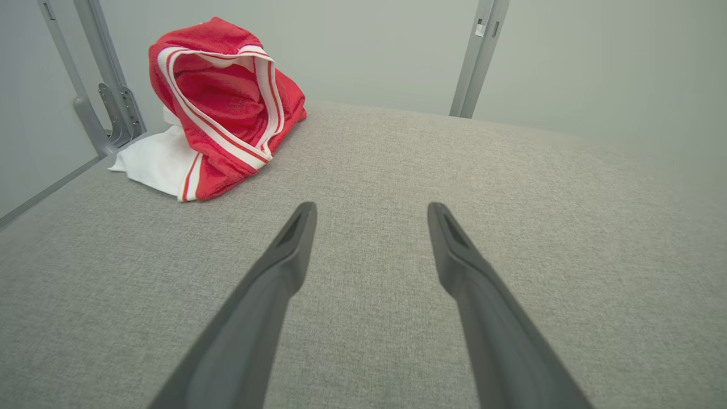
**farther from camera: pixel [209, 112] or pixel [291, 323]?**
pixel [209, 112]

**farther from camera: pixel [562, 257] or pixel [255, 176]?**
pixel [255, 176]

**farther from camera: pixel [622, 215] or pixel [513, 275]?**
pixel [622, 215]

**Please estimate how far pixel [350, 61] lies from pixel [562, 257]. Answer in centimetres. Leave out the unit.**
68.5

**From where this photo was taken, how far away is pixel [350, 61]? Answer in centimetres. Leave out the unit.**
73.6

